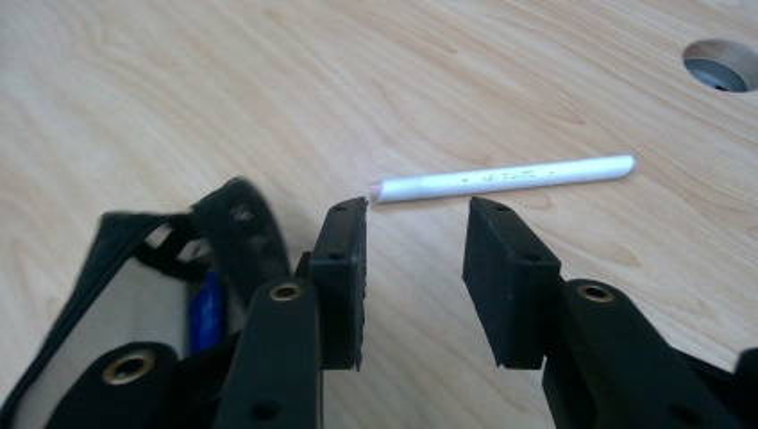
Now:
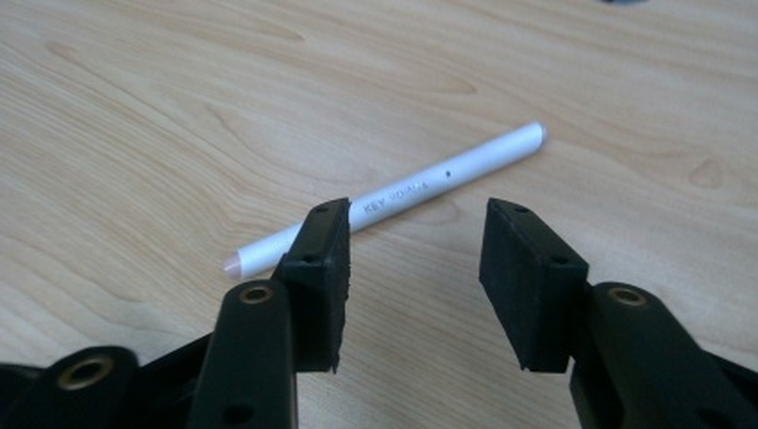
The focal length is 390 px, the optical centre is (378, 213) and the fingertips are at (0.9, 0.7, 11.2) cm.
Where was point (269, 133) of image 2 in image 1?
[416, 110]
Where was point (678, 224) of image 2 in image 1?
[729, 261]
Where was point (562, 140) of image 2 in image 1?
[645, 176]
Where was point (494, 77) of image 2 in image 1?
[600, 117]
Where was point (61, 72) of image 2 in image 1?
[271, 30]
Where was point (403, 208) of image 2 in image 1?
[508, 188]
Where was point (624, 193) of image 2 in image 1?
[688, 227]
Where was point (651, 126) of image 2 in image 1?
[724, 185]
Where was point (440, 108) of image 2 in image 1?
[552, 128]
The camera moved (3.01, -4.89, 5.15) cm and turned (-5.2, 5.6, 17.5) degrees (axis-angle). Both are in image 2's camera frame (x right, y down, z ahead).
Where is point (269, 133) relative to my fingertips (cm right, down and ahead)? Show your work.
In image 1: (416, 110)
Lens distortion: small
Corrected for the turn = (416, 110) rotated by (5.2, -5.6, -17.5) degrees = (340, 71)
Parallax in x = 340 - 269 = 71 px
Pixels from centre = 340 - 378 = -38 px
Depth = (focal length · move right - pixels from centre · move ahead) / parallax = (390 · 3.01 - (-38) · 5.15) / 71 = (1173.9 - (-195.7)) / 71 = 1369.6 / 71 = 19.3 cm
Right of the camera = (x - centre x) · depth / focal length = (269 - 378) · 19.3 / 390 = -5.4 cm
Down from the camera = (y - centre y) · depth / focal length = (133 - 213) · 19.3 / 390 = -4.0 cm
From the fingertips = (right, down, depth) - fingertips = (-5.4, -4.0, 19.3) - (0.9, 0.7, 11.2) = (-6.3, -4.7, 8.1) cm
Would closing now pinch that exact spot? no
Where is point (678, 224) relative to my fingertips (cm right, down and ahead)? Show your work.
In image 1: (729, 261)
Lens distortion: small
Corrected for the turn = (729, 261) rotated by (5.2, -5.6, -17.5) degrees = (661, 129)
Parallax in y = 129 - 224 = -95 px
Pixels from centre = 129 - 213 = -84 px
Depth = (focal length · move down - pixels from centre · move ahead) / parallax = (390 · (-4.89) - (-84) · 5.15) / (-95) = (-1907.1 - (-432.6)) / (-95) = -1474.5 / (-95) = 15.5 cm
Right of the camera = (x - centre x) · depth / focal length = (678 - 378) · 15.5 / 390 = 11.9 cm
Down from the camera = (y - centre y) · depth / focal length = (224 - 213) · 15.5 / 390 = 0.4 cm
From the fingertips = (right, down, depth) - fingertips = (11.9, 0.4, 15.5) - (0.9, 0.7, 11.2) = (11.0, -0.3, 4.3) cm
Would closing now pinch that exact spot? no
